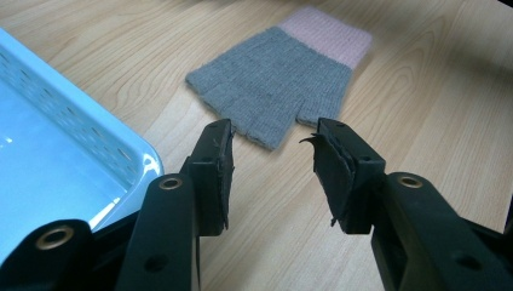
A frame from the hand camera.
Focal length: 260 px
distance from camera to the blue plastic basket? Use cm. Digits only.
16.8
